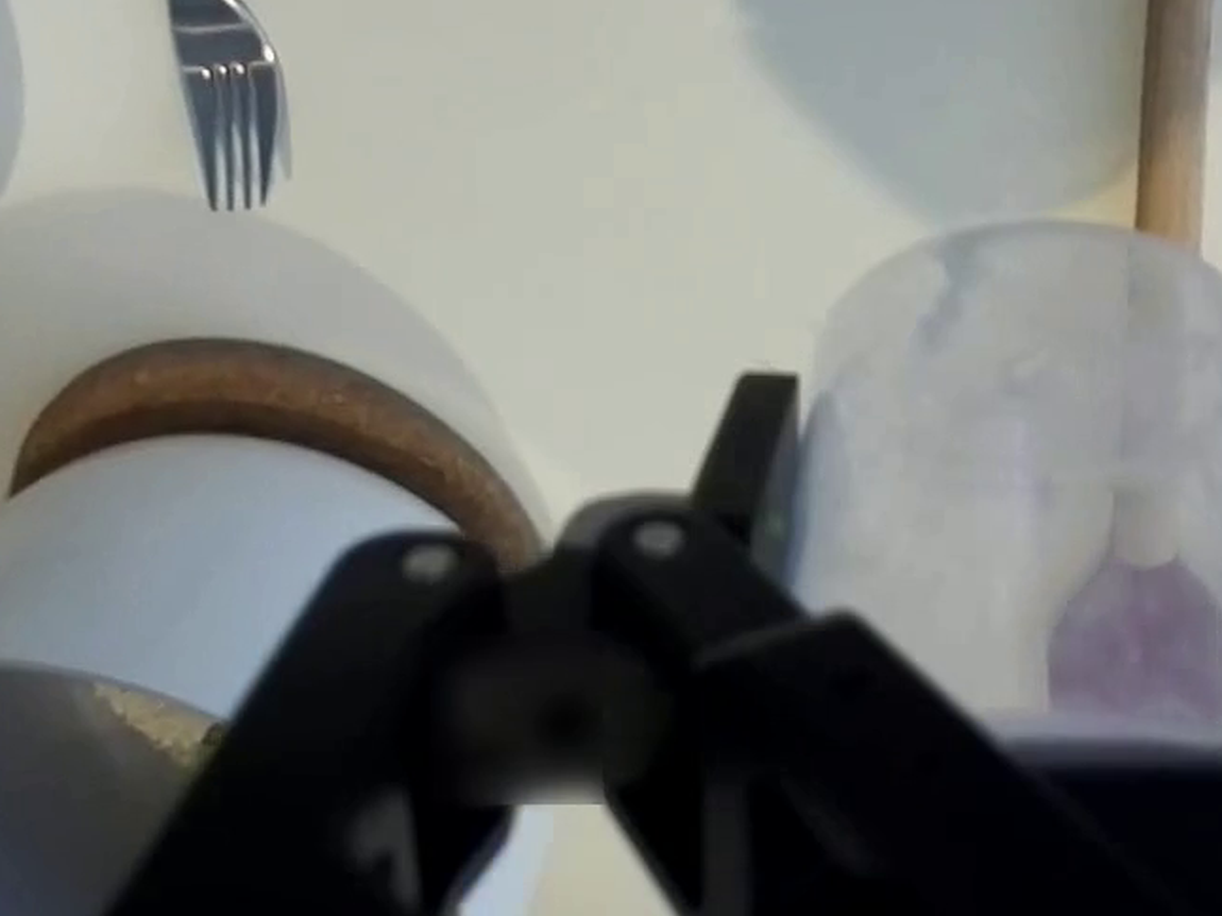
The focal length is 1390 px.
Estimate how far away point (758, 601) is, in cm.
11.1
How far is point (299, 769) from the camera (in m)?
0.091
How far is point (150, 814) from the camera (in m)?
0.487
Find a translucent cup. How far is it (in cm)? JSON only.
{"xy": [1054, 478], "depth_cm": 13.5}
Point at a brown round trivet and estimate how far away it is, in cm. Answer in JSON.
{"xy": [248, 390], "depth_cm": 41.6}
